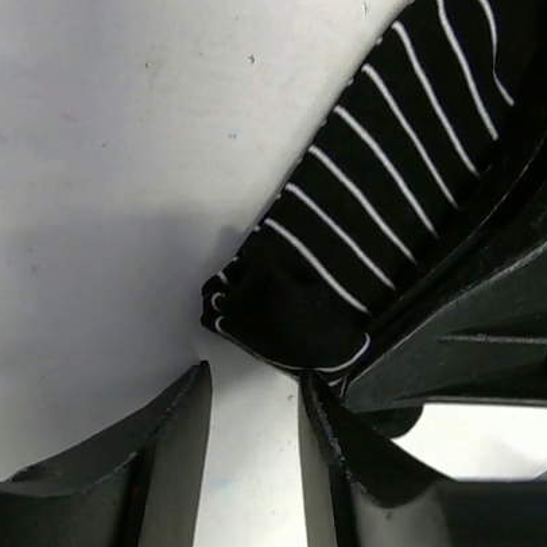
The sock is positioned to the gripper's right.
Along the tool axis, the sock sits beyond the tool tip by 4.9cm.
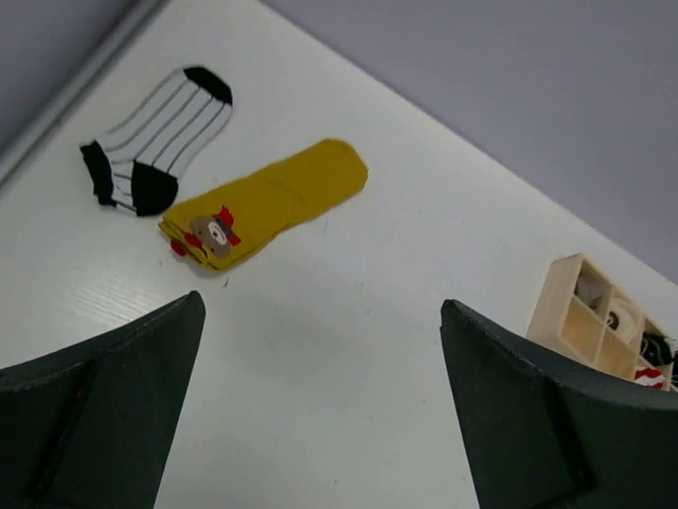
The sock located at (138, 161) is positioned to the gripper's left.
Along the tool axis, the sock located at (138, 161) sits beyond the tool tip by 27.5cm.
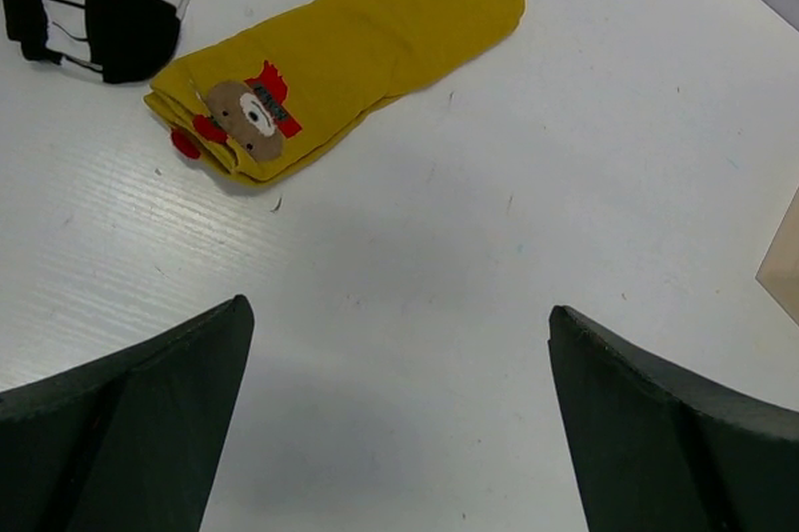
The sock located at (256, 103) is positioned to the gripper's left.
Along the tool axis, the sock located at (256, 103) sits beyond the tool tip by 18.5cm.
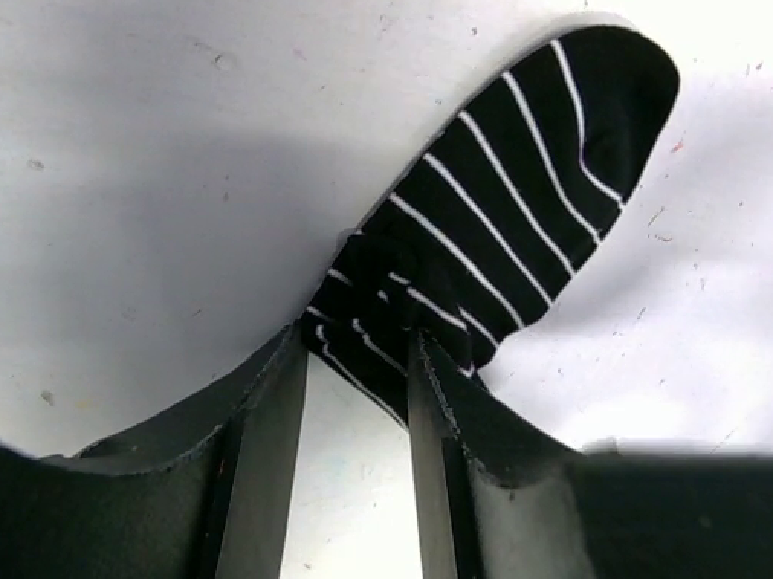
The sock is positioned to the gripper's right.
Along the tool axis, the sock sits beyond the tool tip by 3.0cm.
